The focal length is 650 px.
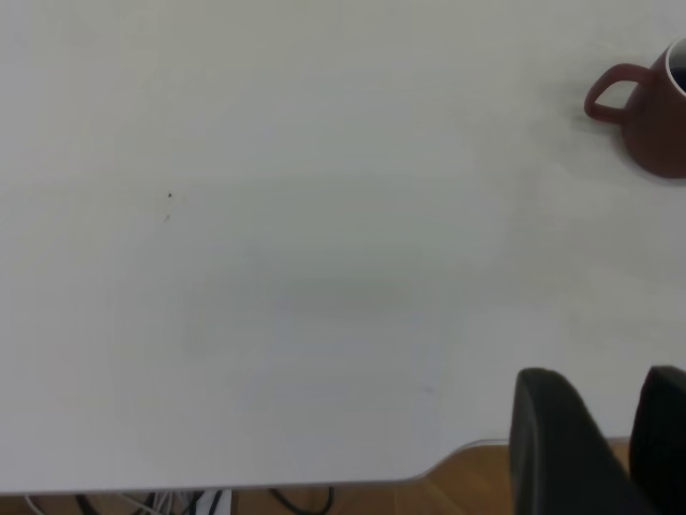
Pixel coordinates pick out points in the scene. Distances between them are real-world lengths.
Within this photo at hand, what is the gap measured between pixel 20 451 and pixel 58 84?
0.317 meters

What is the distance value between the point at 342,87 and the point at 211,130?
0.121 m

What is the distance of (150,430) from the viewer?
455 millimetres

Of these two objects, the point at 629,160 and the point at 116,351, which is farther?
the point at 629,160

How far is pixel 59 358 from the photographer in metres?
0.477

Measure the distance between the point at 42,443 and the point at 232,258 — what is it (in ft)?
0.601

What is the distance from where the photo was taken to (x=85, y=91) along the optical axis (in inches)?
22.83

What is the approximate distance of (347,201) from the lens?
1.750 ft

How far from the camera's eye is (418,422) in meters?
0.458

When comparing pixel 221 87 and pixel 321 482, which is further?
pixel 221 87

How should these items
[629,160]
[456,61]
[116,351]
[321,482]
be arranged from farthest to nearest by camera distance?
[456,61] → [629,160] → [116,351] → [321,482]

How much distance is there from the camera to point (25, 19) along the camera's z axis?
0.617m

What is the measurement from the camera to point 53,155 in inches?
21.72

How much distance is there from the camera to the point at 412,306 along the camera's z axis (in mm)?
494

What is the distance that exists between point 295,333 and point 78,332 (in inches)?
6.24

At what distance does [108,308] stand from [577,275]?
1.165 feet

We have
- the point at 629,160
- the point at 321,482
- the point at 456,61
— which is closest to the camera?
the point at 321,482

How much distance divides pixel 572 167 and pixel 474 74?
0.404 feet

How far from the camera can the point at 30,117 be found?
568 millimetres

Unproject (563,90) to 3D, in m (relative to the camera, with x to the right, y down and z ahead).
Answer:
(0.187, -0.154, 0.581)

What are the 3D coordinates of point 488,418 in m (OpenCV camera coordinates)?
(0.096, 0.107, 0.459)

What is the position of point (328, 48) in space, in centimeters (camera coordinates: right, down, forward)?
(-2.0, -19.8, 60.1)

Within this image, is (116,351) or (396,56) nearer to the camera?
(116,351)
